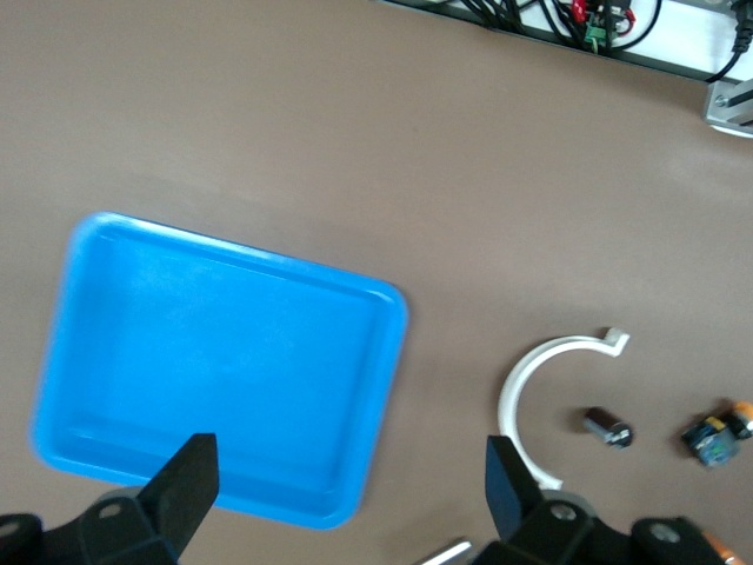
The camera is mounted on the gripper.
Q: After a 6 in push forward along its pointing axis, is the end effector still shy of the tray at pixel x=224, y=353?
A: Yes
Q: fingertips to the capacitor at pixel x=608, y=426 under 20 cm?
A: No
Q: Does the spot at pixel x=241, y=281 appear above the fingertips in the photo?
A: Yes.
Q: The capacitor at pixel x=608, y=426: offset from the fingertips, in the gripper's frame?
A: You'd move 9.5 in right, 4.1 in down and 11.4 in forward.
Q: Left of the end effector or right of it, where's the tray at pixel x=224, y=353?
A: The answer is left.
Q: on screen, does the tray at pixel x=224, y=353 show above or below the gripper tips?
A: The tray at pixel x=224, y=353 appears above the gripper tips in the camera image.
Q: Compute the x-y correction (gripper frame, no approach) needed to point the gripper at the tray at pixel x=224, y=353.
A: To center the tray at pixel x=224, y=353 on the tool axis, the gripper moves 6.1 in left and 1.4 in down.
